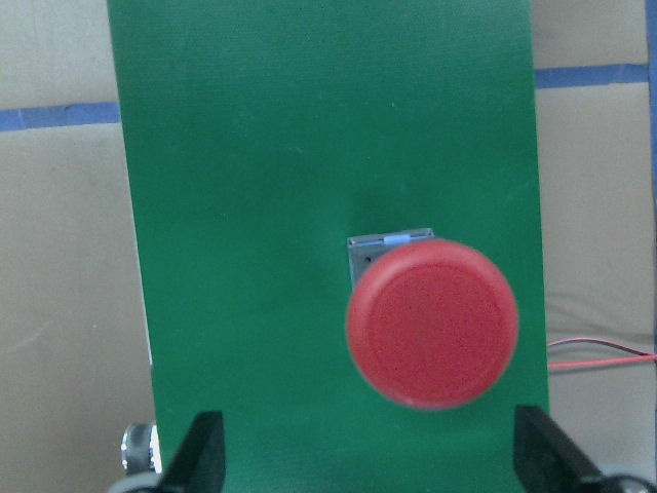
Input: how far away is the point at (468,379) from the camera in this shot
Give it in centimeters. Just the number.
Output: 14.1
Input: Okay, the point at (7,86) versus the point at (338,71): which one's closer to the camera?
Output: point at (338,71)
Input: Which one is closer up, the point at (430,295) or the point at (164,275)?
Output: point at (430,295)
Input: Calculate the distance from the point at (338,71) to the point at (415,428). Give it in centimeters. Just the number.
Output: 13.7
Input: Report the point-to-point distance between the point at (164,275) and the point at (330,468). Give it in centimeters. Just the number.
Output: 9.7
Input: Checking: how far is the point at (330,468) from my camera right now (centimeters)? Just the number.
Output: 18.4
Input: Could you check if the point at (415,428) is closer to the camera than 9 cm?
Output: No
